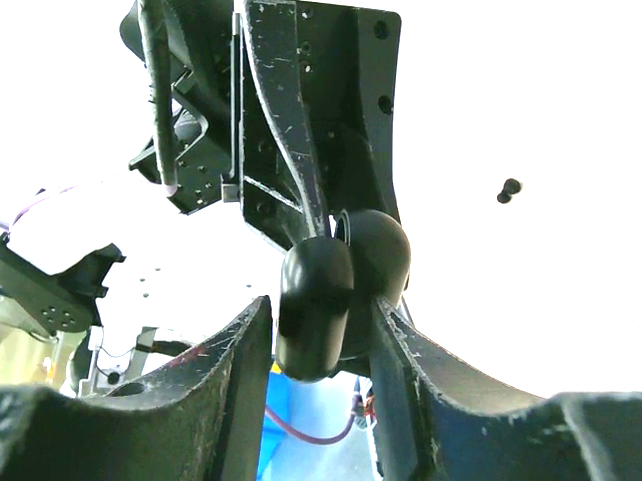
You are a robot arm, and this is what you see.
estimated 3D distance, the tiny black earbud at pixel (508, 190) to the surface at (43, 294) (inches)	18
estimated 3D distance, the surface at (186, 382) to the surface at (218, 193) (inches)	10
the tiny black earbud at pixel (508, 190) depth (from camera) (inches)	17
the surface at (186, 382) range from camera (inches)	3
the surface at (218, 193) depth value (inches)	13
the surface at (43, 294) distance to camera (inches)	17
